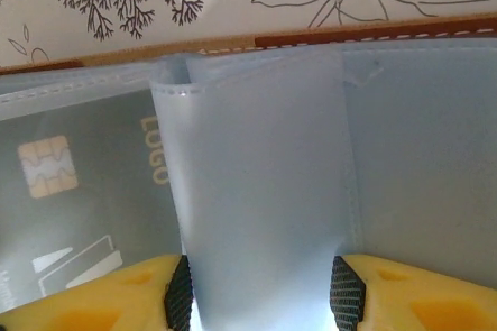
Operator: If the gripper is at the image centre, which way, right or left, must it move in the image to reach the grey chip card at (46, 186)?
Robot: left
Operator: If the translucent plastic sleeve at (258, 175) tows the grey chip card at (46, 186) behind it, which way is the pair heading in the image, left or right?
Robot: right
